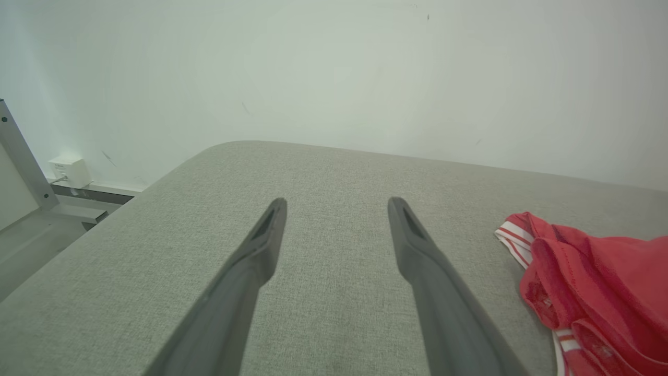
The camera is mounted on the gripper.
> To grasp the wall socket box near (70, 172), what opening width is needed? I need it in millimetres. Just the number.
92
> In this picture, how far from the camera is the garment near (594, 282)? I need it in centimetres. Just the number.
19.3
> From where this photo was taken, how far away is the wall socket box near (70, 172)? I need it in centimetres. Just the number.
72.7
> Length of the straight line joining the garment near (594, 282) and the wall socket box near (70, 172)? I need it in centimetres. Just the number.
115.2
